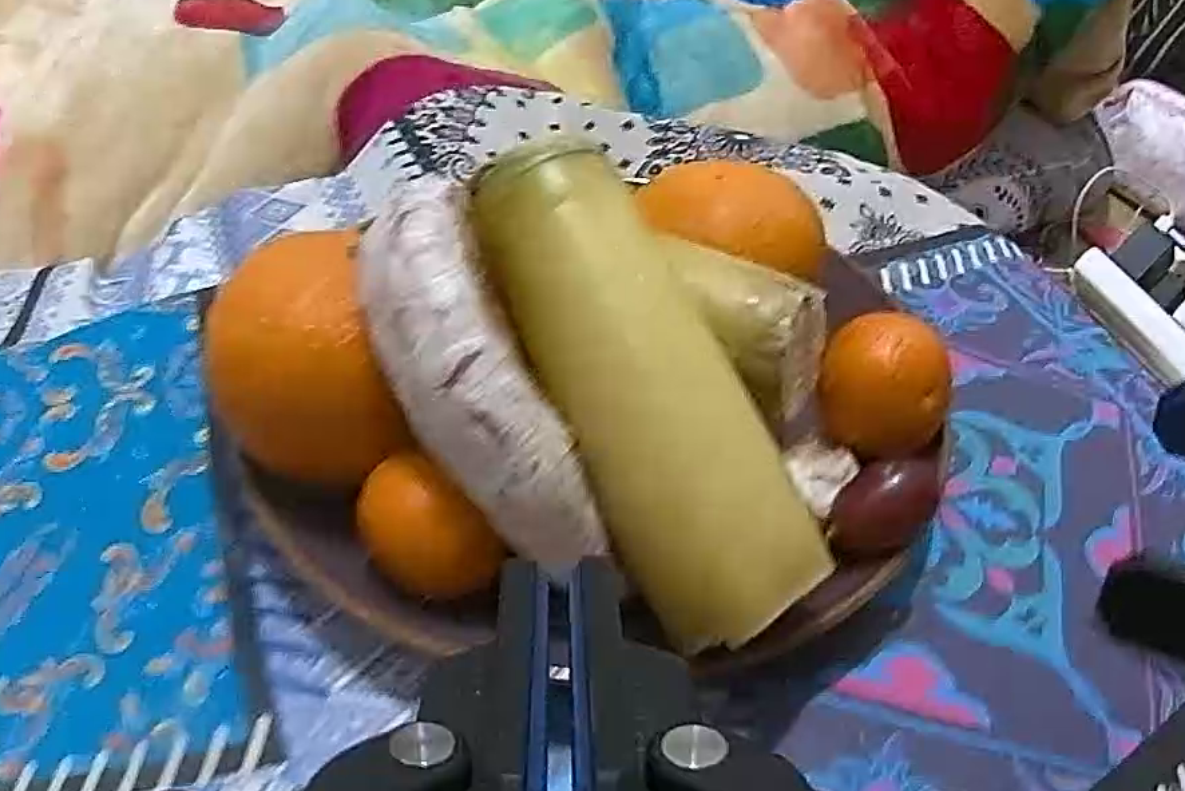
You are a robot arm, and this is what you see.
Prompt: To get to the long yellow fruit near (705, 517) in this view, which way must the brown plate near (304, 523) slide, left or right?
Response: Right.

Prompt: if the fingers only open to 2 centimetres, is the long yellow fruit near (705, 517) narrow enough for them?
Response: No.

